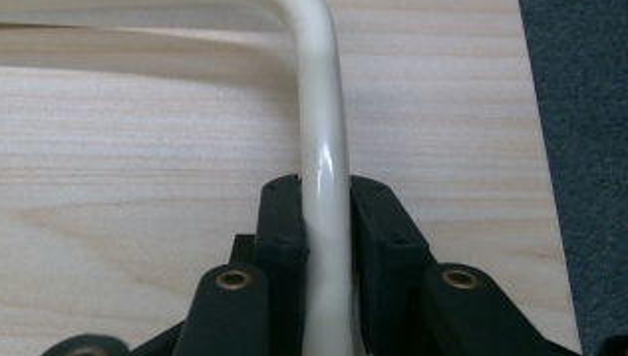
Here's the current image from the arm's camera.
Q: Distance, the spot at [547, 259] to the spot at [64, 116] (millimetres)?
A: about 139 mm
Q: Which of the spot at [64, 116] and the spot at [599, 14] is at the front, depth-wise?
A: the spot at [64, 116]
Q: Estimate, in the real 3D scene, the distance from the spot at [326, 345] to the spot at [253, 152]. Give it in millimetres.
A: about 61 mm
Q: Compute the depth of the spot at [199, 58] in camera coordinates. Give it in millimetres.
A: about 129 mm
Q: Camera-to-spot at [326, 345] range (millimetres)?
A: about 77 mm
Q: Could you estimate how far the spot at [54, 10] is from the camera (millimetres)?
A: about 127 mm
